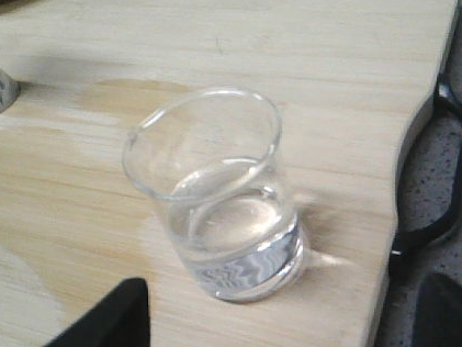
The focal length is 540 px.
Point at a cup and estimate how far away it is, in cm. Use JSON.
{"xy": [255, 231], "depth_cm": 18.0}
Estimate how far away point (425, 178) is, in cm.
23.4
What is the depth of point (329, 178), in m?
0.219
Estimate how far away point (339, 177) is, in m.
0.218
